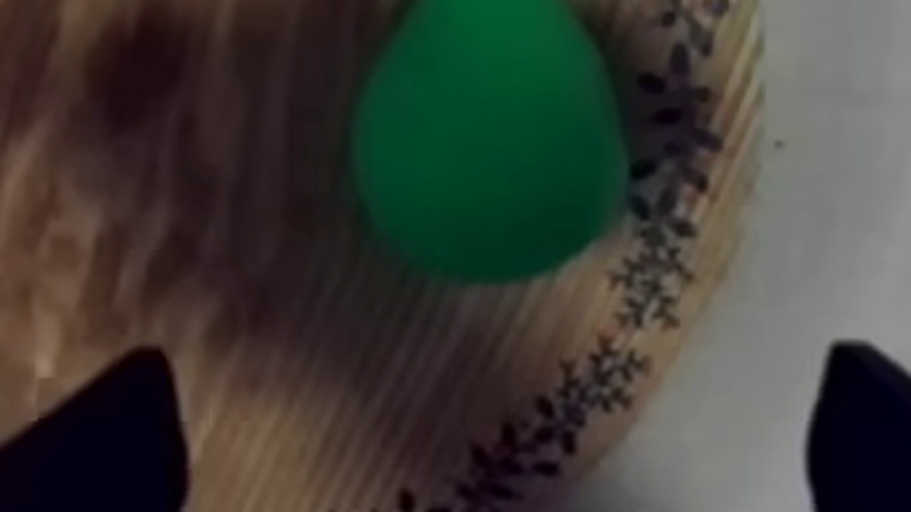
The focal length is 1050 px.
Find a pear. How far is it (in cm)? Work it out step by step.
Location: (486, 121)
Endpoints: (411, 5), (558, 263)
Apparent span = sqrt((558 - 411)^2 + (263 - 5)^2) = 297 px
Actual span ≈ 6.7 cm
Depth = focal length * actual span / apparent span = 1050 * 6.7 / 297 = 23.7 cm
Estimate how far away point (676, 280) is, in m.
0.274
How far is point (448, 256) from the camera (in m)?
0.228
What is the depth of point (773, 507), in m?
0.306
